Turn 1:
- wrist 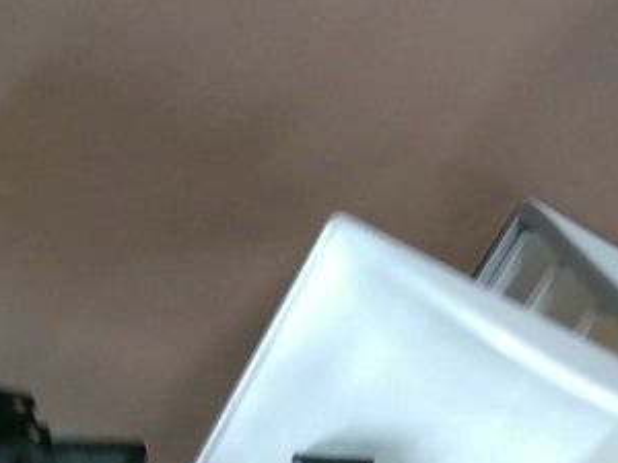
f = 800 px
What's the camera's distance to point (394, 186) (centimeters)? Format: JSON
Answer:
{"answer_cm": 49.5}
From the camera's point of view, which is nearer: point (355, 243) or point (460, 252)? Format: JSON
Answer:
{"answer": "point (355, 243)"}
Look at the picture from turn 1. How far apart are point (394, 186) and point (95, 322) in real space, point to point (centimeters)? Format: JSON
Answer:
{"answer_cm": 21.3}
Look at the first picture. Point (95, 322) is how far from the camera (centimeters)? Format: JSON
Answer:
{"answer_cm": 52.7}
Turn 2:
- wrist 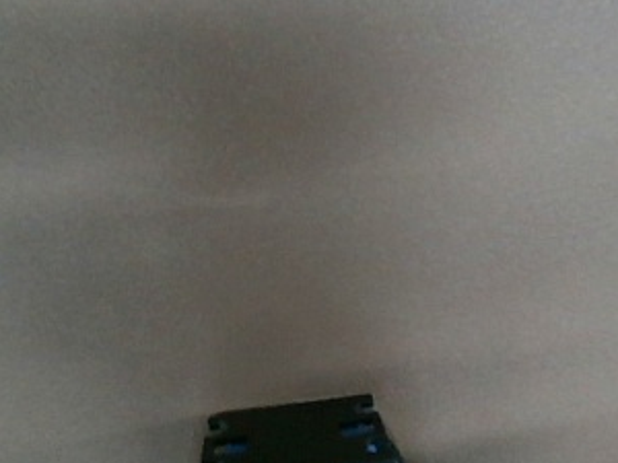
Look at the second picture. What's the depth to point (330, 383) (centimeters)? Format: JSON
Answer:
{"answer_cm": 14.9}
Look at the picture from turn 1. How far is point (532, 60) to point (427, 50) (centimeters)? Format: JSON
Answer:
{"answer_cm": 6.3}
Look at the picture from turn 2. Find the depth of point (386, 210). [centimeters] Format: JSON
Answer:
{"answer_cm": 13.8}
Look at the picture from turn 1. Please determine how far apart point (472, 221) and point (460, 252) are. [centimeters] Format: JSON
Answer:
{"answer_cm": 2.2}
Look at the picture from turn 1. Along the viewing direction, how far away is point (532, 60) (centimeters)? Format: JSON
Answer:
{"answer_cm": 46.9}
